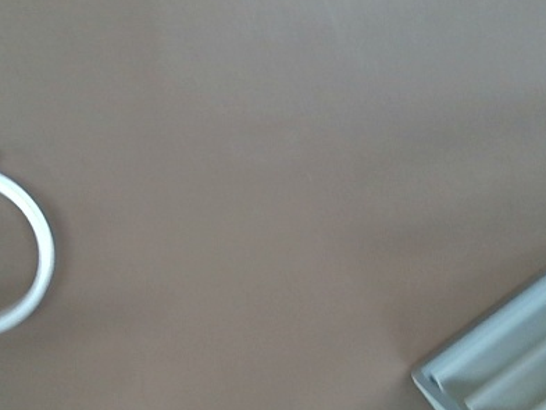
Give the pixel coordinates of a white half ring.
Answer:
[47,255]

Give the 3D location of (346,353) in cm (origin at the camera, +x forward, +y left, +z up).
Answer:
(59.7, -8.1, -16.5)

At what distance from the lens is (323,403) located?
0.604m

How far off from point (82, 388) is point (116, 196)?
0.684 feet

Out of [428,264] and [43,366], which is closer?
[43,366]

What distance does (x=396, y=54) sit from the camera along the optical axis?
0.539 meters

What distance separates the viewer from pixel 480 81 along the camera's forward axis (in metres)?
0.564

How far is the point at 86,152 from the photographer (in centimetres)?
49.0

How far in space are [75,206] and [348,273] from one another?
286 mm

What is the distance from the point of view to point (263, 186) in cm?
53.6

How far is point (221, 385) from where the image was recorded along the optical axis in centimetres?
57.1

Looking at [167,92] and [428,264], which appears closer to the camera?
[167,92]

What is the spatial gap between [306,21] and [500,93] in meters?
0.214

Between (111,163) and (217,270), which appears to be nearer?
(111,163)

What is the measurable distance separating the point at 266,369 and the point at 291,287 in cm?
9.7

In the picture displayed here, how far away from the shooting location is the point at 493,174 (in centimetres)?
59.0

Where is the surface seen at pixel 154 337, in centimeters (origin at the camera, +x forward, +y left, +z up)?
(54.2, 12.2, -13.7)

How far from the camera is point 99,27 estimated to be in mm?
471
